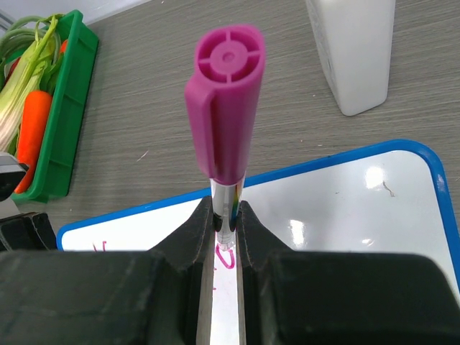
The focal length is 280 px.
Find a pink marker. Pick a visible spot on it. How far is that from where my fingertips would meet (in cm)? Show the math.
Where the fingertips would meet: at (225, 206), depth ≈ 14.9 cm
Pink marker: at (223, 89), depth ≈ 5.0 cm
Ahead = object depth - fingertip depth = 5.0 - 14.9 = -9.9 cm
Right of the fingertips ≈ 0.1 cm
Down from the fingertips ≈ -3.3 cm
Total distance = √(ahead² + right² + down²) = √((-9.9)² + 0.1² + (-3.3)²) = 10.4 cm
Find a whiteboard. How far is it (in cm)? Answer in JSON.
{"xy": [377, 198], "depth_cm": 15.9}
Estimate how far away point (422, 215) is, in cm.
15.1
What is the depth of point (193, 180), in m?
0.37
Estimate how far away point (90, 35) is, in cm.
55.1
